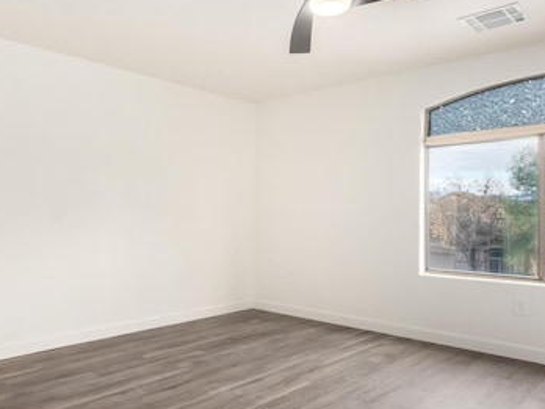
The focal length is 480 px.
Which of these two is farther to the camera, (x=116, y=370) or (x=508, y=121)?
(x=508, y=121)

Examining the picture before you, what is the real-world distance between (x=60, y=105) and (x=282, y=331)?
3017 mm

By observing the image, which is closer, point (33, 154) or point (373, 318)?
point (33, 154)

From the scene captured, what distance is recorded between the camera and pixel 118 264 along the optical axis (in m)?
4.48

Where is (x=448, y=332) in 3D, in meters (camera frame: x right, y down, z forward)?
(1.56, 1.16, 4.52)

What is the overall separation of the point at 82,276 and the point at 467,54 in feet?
12.9

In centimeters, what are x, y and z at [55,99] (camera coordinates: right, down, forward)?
(-189, -91, 399)

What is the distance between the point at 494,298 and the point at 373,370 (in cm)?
135

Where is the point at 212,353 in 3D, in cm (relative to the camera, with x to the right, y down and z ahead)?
(-52, 126, 399)

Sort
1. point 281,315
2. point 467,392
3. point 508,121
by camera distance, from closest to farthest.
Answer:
1. point 467,392
2. point 508,121
3. point 281,315

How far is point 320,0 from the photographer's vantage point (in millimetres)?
2474

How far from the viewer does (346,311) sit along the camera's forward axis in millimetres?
5162

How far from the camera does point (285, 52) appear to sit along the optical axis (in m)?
4.13

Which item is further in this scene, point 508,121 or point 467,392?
point 508,121

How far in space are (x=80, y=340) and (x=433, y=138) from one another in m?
3.79

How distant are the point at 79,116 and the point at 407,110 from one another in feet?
10.2

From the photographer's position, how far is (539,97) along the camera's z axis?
14.0 ft

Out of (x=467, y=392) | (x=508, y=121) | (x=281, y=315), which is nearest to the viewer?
(x=467, y=392)

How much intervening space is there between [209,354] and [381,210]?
225cm

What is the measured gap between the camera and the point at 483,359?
4111 mm

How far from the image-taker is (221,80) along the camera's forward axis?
16.3 ft

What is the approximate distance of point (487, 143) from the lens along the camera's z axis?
457 cm

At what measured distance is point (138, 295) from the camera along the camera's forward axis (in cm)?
466
